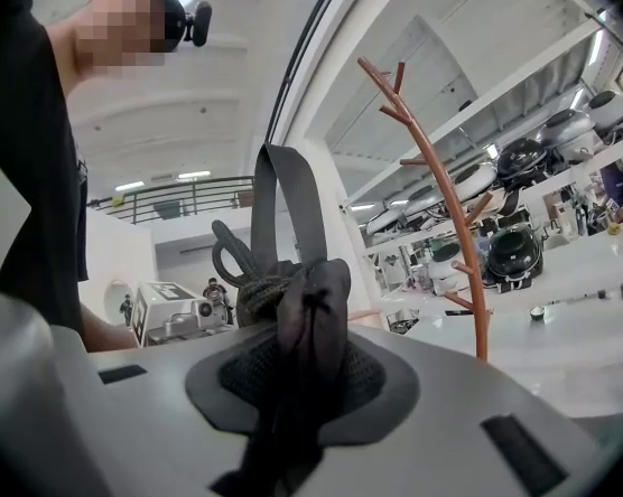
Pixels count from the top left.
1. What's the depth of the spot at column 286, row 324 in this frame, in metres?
Its depth is about 0.087m.
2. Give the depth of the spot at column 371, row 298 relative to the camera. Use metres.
Close to 1.444m.
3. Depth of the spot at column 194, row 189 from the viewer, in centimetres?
Roughly 327.5cm.
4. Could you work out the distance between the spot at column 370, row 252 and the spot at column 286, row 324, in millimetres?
~1345mm
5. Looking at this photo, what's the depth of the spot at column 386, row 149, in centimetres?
Around 266.7cm.
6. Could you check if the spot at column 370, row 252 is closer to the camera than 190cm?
Yes.
